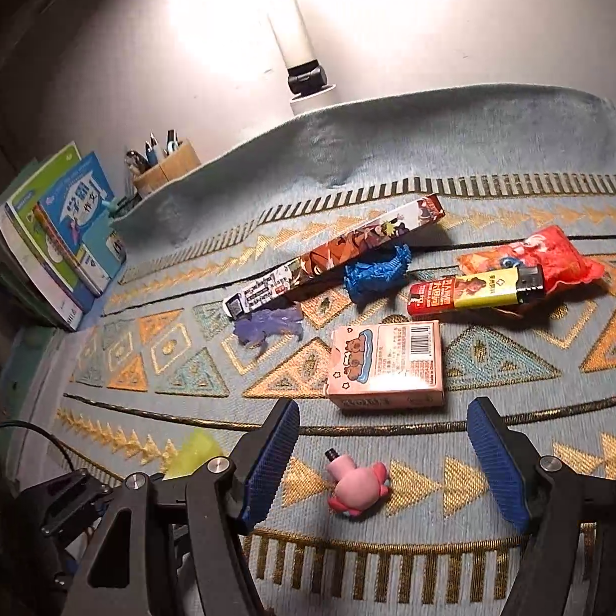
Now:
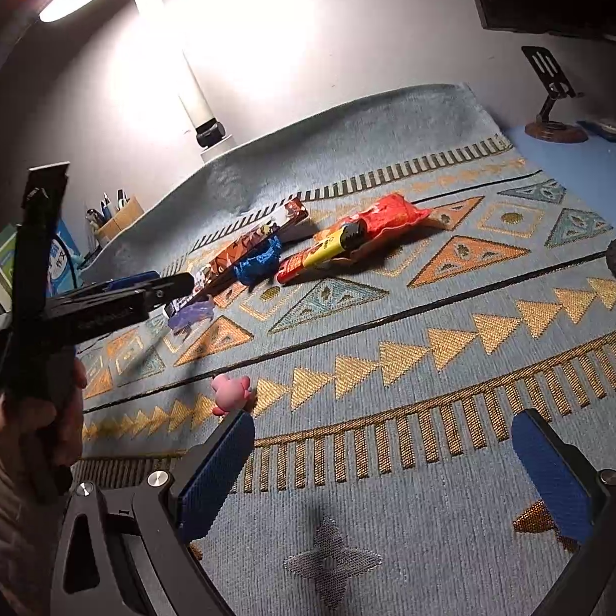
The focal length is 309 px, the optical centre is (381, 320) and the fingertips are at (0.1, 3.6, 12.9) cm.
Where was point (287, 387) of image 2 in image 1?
[437, 483]
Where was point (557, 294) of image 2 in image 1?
out of view
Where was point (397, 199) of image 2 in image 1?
[562, 236]
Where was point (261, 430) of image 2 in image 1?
[400, 532]
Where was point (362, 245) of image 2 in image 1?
[534, 299]
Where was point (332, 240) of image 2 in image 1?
[503, 285]
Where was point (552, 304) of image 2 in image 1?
out of view
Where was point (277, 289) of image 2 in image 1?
[403, 321]
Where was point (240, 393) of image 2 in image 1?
[374, 489]
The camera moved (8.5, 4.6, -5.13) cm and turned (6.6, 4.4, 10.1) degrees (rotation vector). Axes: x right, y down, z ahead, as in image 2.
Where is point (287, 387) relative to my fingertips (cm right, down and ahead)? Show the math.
Match in image 1: (437, 483)
Lens distortion: too large to triangulate
Estimated depth ~ 17.1 cm
Right of the camera ~ -5.4 cm
Down from the camera ~ 3.9 cm
Offset = (right, down, depth) - fingertips = (-5.4, 3.9, 17.1) - (0.1, 3.6, 12.9) = (-5.5, 0.3, 4.2) cm
Is that point where the fingertips would close? no
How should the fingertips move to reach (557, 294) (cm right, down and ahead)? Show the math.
Match in image 1: out of view, so can't triangulate
Estimated depth ~ 15.9 cm
Right of the camera ~ 10.4 cm
Down from the camera ~ -1.5 cm
Offset = (right, down, depth) - fingertips = (10.4, -1.5, 15.9) - (0.1, 3.6, 12.9) = (10.3, -5.1, 3.0) cm
Is that point where the fingertips would close? no
